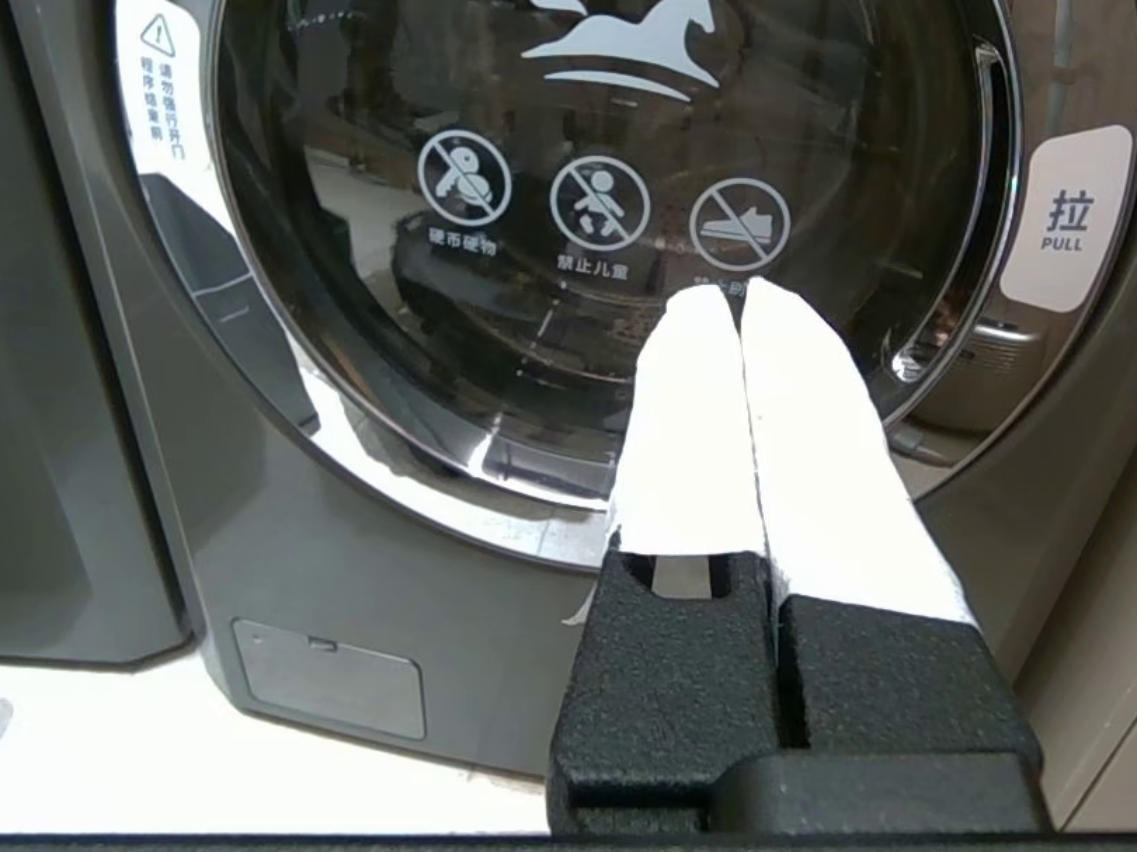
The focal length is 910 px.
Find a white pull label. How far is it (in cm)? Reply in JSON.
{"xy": [1080, 169], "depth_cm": 44.4}
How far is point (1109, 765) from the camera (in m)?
0.68
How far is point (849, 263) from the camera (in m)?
0.50
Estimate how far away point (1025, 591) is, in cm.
61.7
